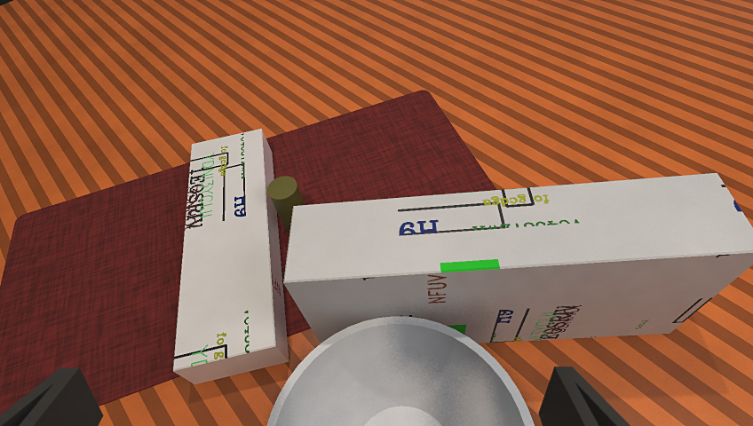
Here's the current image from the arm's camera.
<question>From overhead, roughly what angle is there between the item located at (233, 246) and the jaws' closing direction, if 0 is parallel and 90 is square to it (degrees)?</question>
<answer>79</answer>
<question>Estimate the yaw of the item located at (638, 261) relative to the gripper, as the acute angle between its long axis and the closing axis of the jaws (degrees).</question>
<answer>0</answer>
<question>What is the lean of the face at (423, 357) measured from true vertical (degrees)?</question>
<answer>29</answer>
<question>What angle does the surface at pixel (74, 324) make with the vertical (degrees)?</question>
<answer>90</answer>
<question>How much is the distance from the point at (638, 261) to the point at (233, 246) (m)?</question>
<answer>0.25</answer>
